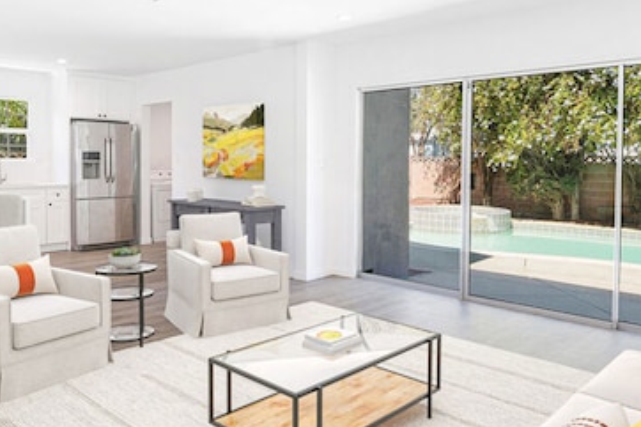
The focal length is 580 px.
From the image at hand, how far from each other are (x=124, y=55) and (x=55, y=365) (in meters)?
4.44

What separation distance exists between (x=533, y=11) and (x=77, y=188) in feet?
19.5

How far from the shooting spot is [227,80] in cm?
682

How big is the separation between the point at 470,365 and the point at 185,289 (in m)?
2.02

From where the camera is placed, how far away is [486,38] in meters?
5.08

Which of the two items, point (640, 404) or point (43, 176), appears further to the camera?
point (43, 176)

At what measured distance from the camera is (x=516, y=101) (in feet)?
16.6

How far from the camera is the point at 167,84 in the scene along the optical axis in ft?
25.2

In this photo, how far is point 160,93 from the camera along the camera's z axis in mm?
7812

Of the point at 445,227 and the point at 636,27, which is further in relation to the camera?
the point at 445,227

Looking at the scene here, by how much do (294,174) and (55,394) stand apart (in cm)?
357

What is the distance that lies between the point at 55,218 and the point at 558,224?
616cm

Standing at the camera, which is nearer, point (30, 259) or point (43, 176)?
point (30, 259)

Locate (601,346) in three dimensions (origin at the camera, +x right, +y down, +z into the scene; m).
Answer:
(1.93, 0.91, 4.22)

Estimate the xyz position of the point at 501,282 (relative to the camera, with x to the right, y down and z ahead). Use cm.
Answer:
(162, 61, 537)

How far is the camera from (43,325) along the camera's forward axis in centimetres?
306

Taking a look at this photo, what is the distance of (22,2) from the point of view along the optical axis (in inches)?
169

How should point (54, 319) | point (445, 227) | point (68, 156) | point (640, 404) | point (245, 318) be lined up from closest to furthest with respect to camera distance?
1. point (640, 404)
2. point (54, 319)
3. point (245, 318)
4. point (445, 227)
5. point (68, 156)

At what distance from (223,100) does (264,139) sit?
0.90 m

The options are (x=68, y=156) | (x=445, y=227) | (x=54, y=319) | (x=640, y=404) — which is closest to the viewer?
(x=640, y=404)

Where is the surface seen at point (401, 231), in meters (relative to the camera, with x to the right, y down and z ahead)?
(0.81, 0.17, 6.03)

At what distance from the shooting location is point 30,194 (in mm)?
7342

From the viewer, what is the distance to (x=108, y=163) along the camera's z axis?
25.9 feet
